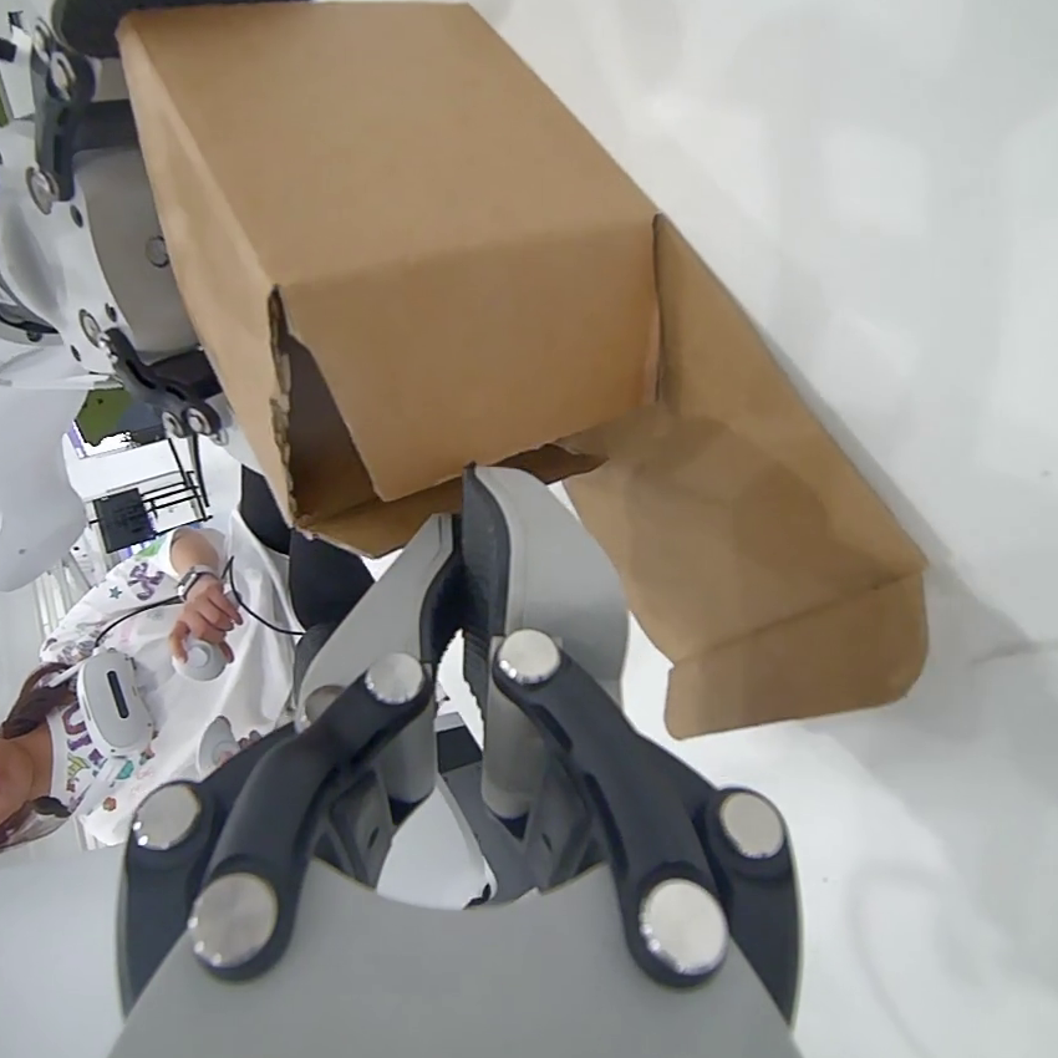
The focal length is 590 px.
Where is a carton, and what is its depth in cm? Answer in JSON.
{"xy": [421, 278], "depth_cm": 8.9}
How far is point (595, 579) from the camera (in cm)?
9.7
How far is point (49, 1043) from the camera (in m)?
0.305
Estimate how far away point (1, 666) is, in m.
4.188
